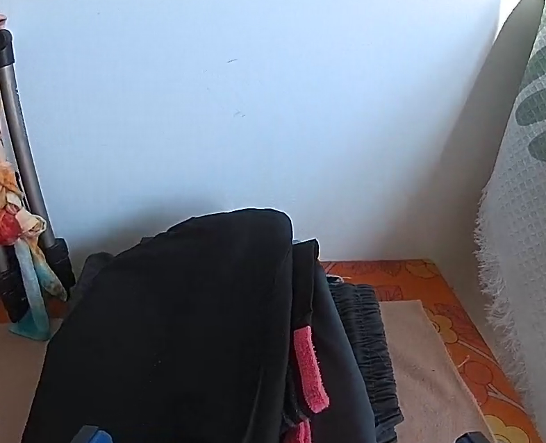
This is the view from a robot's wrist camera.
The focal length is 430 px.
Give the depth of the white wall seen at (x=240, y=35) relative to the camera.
approx. 36.9 centimeters
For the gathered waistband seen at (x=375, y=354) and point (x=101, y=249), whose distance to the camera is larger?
point (x=101, y=249)
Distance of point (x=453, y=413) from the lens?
approx. 32.3 centimeters
